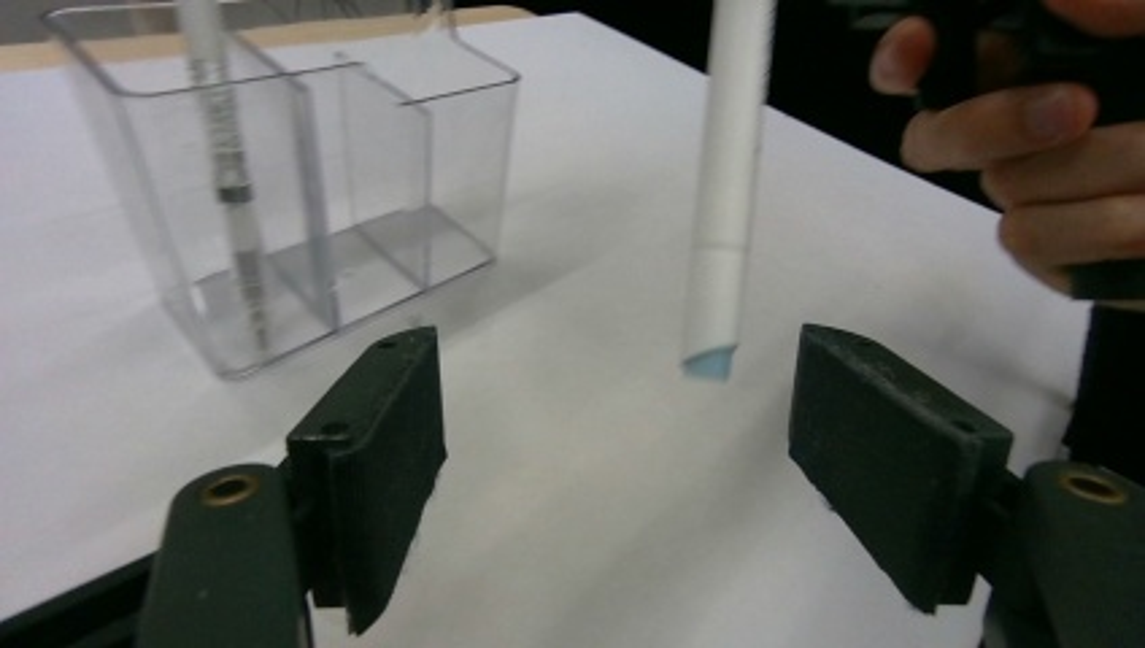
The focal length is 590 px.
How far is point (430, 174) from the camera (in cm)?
21.2
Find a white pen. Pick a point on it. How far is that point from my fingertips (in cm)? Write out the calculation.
Where the fingertips would meet: pixel (622, 363), depth ≈ 11.4 cm
White pen: pixel (738, 49), depth ≈ 13.8 cm
Forward = object depth − fingertip depth = 13.8 − 11.4 = 2.4 cm
Right of the fingertips ≈ 3.0 cm
Down from the fingertips ≈ -7.3 cm
Straight-line distance = √(forward² + right² + down²) = √(2.4² + 3.0² + (-7.3)²) = 8.2 cm
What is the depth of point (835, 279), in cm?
31.8
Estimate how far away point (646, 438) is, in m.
0.217
